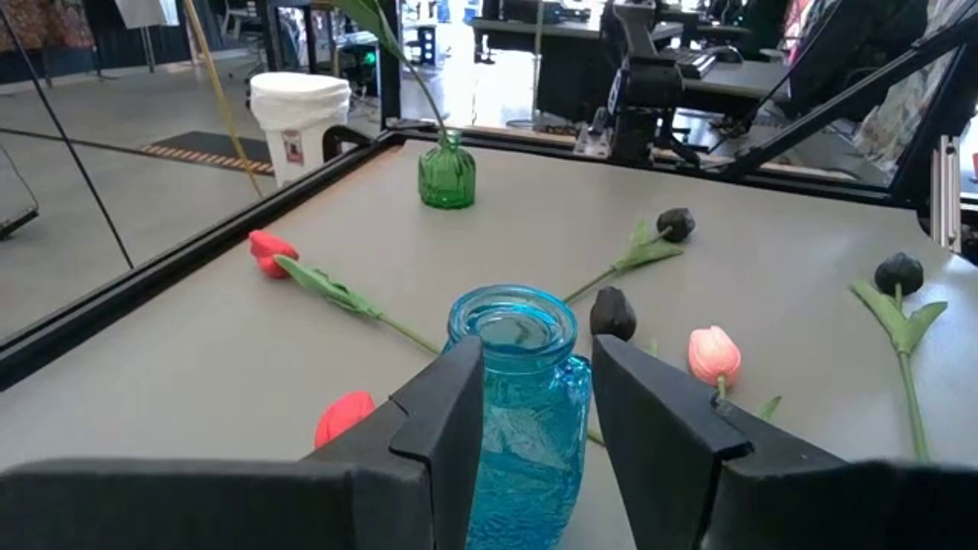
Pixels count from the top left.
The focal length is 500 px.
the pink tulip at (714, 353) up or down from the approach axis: down
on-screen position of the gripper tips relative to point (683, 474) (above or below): above
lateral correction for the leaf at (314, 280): left
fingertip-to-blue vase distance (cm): 6
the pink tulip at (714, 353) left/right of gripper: right
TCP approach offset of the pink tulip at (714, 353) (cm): 20
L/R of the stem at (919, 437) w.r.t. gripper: right
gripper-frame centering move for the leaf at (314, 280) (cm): left: 16, then down: 8
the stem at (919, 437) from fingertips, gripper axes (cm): right: 26, then down: 15, then forward: 16
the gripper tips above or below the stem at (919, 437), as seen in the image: above
